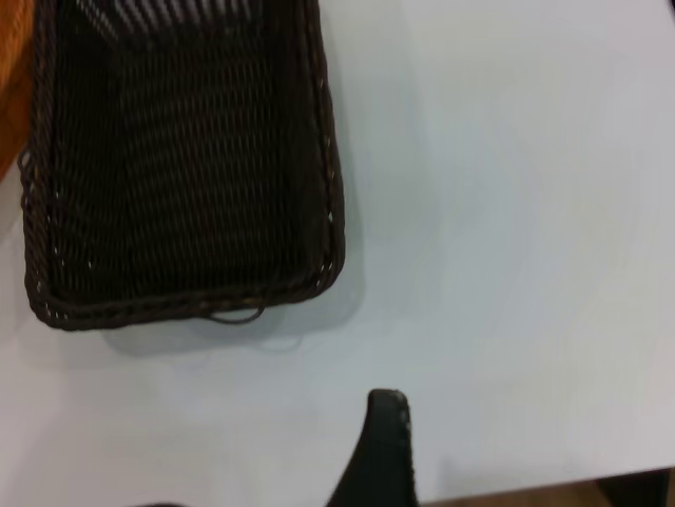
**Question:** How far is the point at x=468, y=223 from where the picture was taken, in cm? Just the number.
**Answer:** 46.9

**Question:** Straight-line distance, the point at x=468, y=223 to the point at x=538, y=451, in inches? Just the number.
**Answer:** 6.4

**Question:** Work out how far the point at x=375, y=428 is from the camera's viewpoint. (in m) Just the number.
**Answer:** 0.109

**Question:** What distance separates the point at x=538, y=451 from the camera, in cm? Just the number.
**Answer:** 42.0

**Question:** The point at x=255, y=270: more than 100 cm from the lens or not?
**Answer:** no

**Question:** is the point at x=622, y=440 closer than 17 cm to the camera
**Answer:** no

